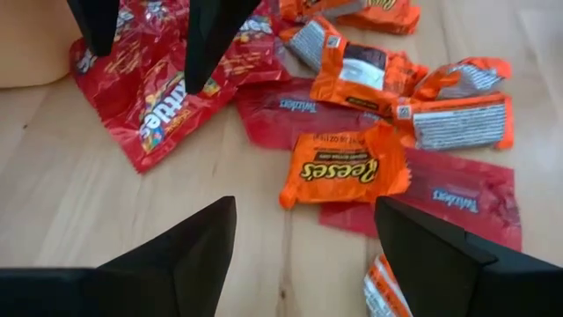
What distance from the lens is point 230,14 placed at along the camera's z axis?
140mm

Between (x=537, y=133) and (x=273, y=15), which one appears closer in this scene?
(x=537, y=133)

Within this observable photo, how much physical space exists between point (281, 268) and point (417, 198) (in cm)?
8.8

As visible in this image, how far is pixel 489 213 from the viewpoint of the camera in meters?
0.162

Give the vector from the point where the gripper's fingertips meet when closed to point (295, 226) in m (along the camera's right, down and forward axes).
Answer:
(-0.004, 0.020, 0.059)

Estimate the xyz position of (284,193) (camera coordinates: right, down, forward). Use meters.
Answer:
(0.000, 0.018, 0.163)

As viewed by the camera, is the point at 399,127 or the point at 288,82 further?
the point at 288,82

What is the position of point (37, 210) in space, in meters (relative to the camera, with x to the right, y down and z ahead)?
(-0.152, 0.031, 0.173)

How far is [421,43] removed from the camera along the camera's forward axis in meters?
0.231

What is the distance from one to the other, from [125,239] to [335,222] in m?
0.124

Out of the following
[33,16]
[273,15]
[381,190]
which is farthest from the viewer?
[273,15]

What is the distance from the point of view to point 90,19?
0.548 ft

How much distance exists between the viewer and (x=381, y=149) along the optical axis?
16.4 cm

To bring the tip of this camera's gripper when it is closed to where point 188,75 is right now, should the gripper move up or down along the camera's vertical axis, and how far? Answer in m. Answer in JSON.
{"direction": "up", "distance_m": 0.066}

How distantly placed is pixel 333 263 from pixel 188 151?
11.6cm

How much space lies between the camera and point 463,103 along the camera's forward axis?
0.176 m

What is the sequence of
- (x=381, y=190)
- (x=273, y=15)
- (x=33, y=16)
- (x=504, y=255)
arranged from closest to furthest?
1. (x=504, y=255)
2. (x=381, y=190)
3. (x=33, y=16)
4. (x=273, y=15)

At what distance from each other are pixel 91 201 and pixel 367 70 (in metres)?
0.193

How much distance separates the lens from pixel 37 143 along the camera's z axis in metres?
0.194

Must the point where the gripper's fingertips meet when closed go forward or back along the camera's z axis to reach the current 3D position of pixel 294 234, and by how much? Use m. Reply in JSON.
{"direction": "forward", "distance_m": 0.057}

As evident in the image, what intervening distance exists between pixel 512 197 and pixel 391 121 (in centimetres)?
8.4

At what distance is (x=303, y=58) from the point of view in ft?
0.712

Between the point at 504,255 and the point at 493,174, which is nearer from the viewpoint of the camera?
the point at 504,255

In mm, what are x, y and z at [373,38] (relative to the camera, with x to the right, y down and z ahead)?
(74, -101, 234)

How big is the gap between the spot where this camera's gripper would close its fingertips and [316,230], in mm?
62

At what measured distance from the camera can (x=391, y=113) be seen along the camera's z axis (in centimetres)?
19.0

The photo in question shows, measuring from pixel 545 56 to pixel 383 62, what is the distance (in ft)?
0.480
